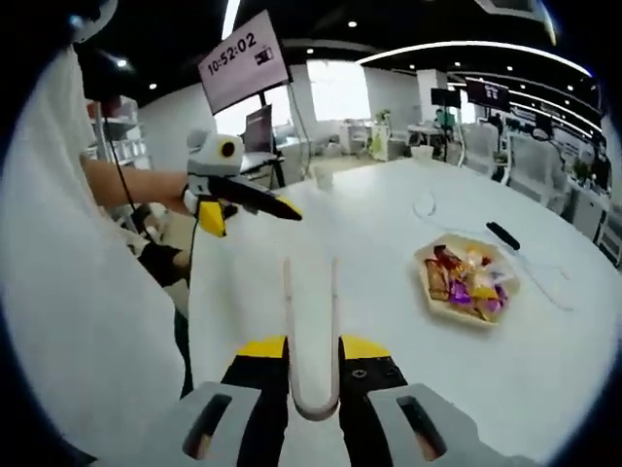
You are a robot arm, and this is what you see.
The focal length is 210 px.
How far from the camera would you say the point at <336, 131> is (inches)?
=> 179.0 inches
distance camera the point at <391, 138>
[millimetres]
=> 3205 millimetres
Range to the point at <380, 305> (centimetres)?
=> 28.4 centimetres
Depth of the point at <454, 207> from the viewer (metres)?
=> 0.489 metres
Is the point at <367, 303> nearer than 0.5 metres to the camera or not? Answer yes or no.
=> yes
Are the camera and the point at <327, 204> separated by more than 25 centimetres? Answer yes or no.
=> yes
